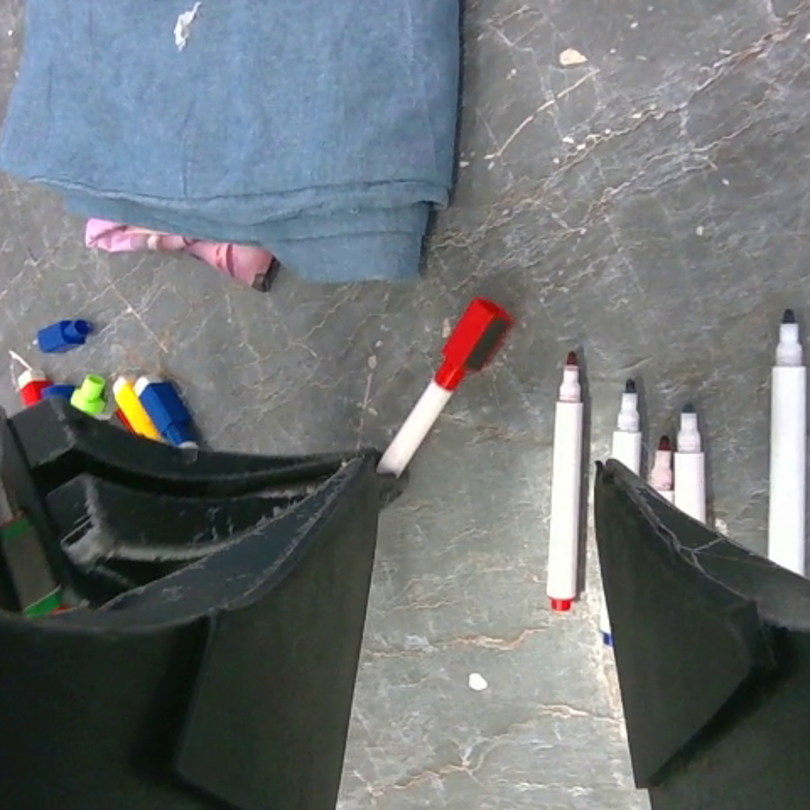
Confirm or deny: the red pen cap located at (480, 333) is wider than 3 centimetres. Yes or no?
No.
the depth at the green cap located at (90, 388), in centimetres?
33.6 centimetres.
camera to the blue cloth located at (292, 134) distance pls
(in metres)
0.234 metres.
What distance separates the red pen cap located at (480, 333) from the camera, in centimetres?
22.2 centimetres.
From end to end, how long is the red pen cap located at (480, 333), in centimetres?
3.5 centimetres.
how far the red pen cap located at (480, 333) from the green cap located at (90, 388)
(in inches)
9.2 inches.
